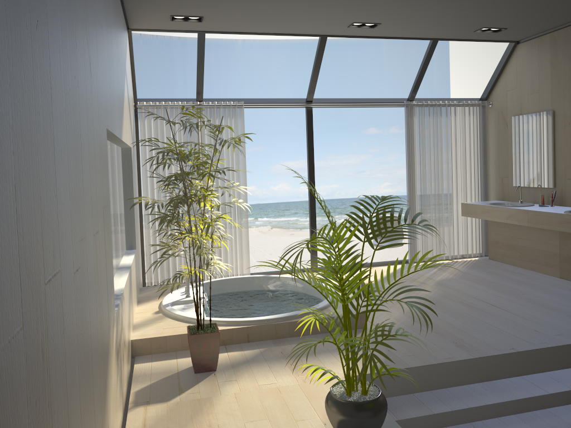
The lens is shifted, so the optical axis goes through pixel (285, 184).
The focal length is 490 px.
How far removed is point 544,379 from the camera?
3337 millimetres

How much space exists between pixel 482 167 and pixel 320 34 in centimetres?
290

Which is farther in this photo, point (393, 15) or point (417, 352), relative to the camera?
point (393, 15)

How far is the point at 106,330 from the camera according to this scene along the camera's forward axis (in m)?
2.17

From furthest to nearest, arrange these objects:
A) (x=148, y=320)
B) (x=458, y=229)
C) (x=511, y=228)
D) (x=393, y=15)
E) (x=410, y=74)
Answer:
1. (x=410, y=74)
2. (x=458, y=229)
3. (x=511, y=228)
4. (x=393, y=15)
5. (x=148, y=320)

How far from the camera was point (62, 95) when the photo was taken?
4.58 ft

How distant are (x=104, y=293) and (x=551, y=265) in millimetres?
5044

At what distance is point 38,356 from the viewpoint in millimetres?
1016

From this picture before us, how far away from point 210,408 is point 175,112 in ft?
11.9

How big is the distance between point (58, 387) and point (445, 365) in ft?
8.85

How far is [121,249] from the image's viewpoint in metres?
3.63

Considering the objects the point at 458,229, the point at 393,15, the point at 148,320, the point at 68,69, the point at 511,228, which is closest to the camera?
the point at 68,69

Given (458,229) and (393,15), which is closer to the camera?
(393,15)

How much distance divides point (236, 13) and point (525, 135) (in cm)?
377

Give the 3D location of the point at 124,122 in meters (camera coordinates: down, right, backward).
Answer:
(-0.49, -1.26, -3.88)

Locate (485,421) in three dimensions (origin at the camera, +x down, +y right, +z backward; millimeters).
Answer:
(1443, 1218, -3007)

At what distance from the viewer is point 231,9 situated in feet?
14.6

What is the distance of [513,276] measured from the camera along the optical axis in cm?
554

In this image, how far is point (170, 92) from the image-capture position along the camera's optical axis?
1551cm

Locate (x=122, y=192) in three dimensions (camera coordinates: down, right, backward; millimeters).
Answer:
(65, -1309, -3961)

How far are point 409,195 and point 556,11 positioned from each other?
260 cm

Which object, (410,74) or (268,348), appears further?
(410,74)

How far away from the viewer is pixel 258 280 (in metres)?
5.30
